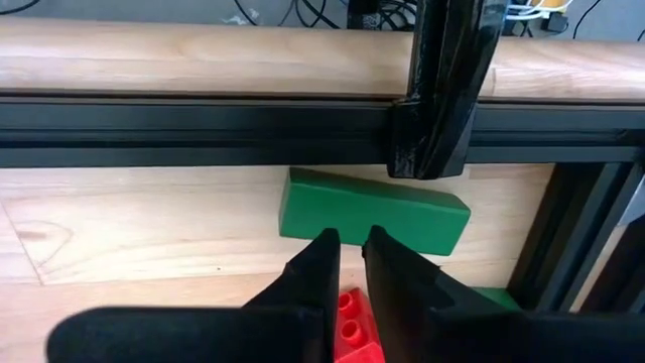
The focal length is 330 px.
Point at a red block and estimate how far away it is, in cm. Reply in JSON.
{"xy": [357, 343], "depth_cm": 13.8}
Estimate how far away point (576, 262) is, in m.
0.141
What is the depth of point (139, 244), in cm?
13.4
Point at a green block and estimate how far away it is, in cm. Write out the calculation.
Pixel: (344, 203)
Opposite edges: (282, 201), (465, 223)
Size in the image = sqrt((465 - 282)^2 + (223 - 201)^2) = 184 px
Real size: about 7.4 cm
Distance from the camera = focal length * real size / size in the image = 330 * 7.4 / 184 = 13.3 cm
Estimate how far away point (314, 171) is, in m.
0.124
